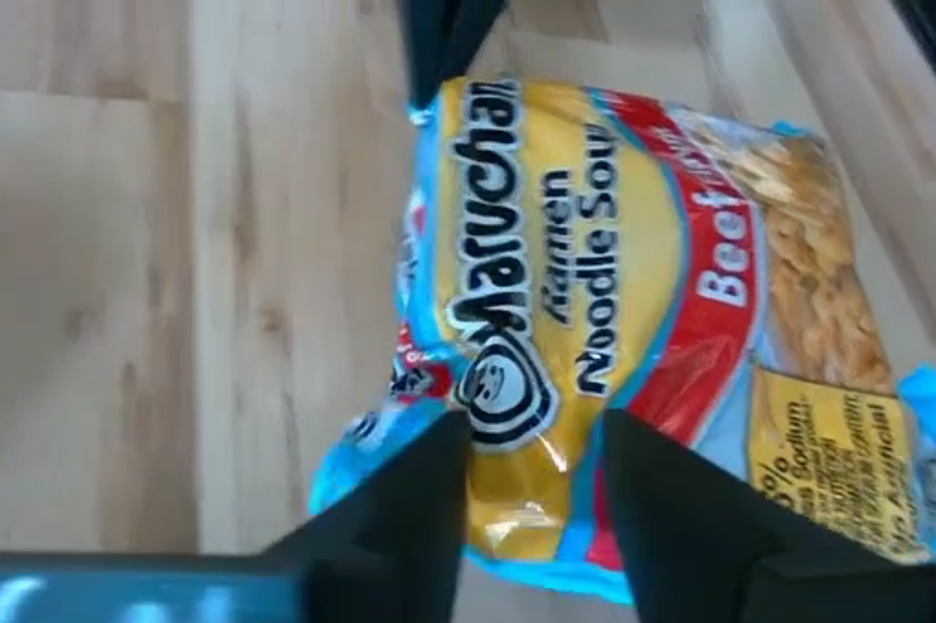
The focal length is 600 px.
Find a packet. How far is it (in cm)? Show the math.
Position in the image: (626, 276)
Edge pixels: (398, 300), (900, 406)
Apparent size = sqrt((900 - 398)**2 + (406 - 300)**2) = 513 px
Actual size ~ 10.1 cm
Distance = focal length * actual size / apparent size = 600 * 10.1 / 513 = 11.8 cm
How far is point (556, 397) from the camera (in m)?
0.099
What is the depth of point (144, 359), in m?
0.117
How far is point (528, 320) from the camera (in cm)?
10.3
